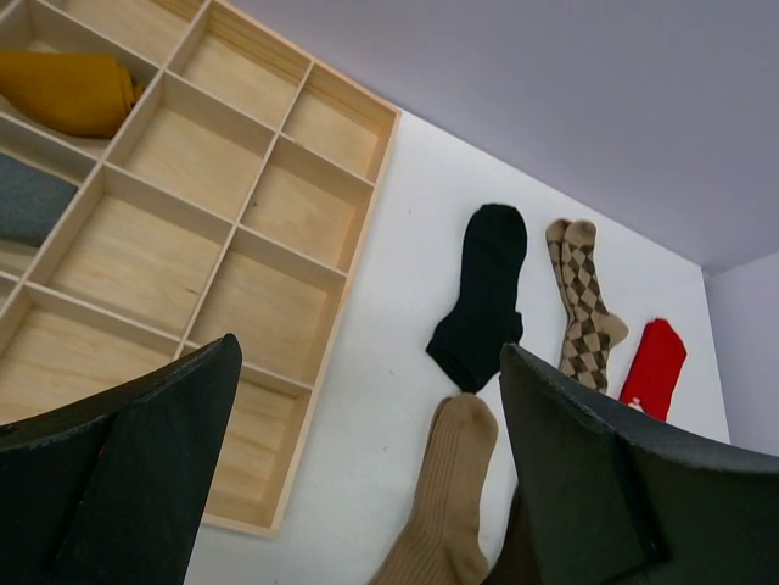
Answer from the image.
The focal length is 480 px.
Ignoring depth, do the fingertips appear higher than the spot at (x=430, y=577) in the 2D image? Yes
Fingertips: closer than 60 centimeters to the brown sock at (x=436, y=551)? Yes
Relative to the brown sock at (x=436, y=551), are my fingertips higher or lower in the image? Higher
